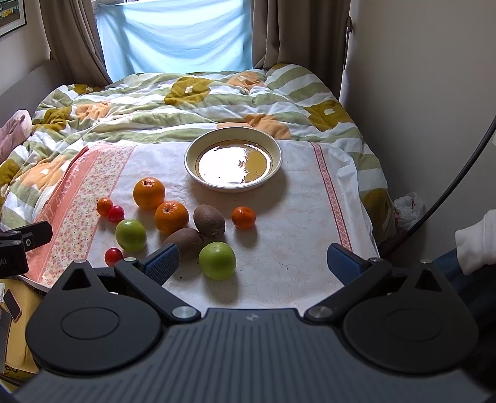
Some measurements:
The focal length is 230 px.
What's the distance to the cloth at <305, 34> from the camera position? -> The camera is 111.0 centimeters from the cloth at <305, 34>.
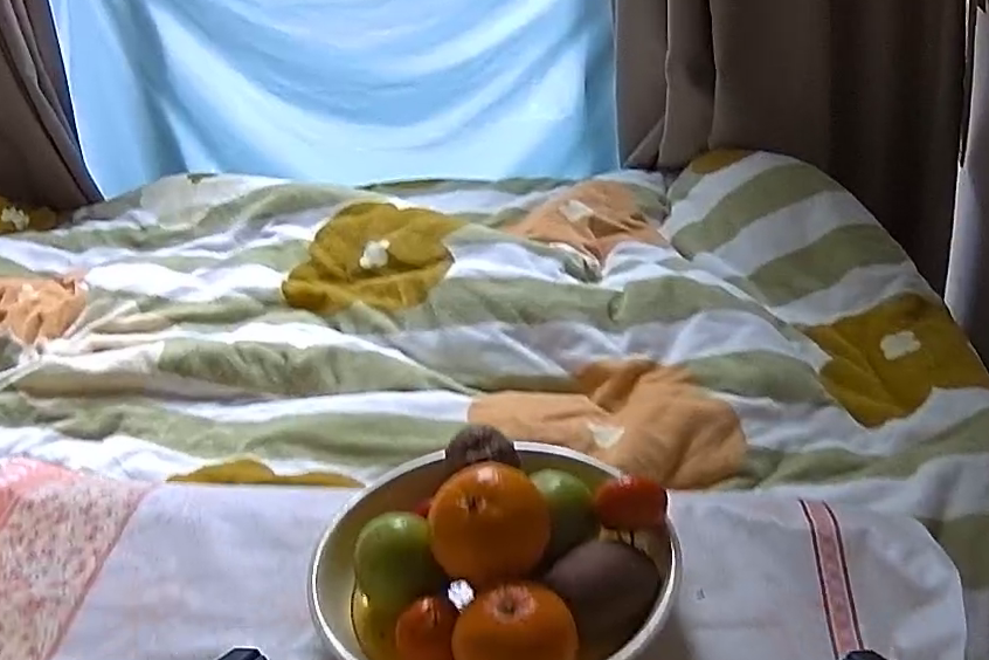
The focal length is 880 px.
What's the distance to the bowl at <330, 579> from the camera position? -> The camera is 46.2 centimeters from the bowl at <330, 579>.
